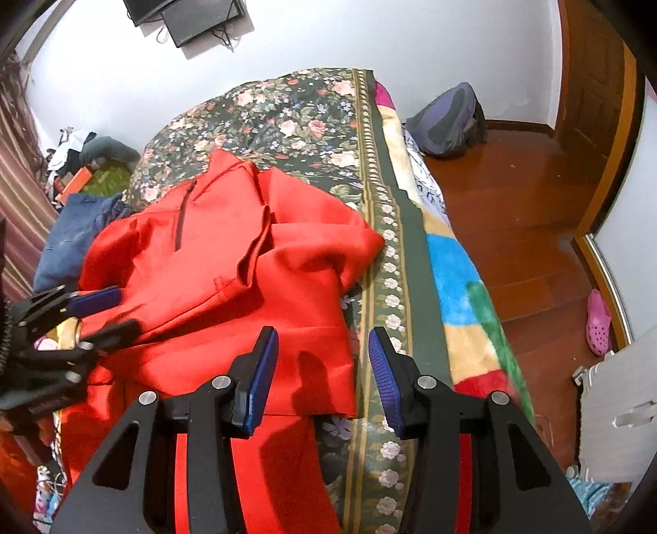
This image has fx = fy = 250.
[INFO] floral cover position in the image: 295,119
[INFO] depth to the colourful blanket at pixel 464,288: 206 millimeters
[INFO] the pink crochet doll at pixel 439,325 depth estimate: pink crochet doll not found
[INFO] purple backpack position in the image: 448,123
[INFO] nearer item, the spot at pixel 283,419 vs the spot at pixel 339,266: the spot at pixel 283,419
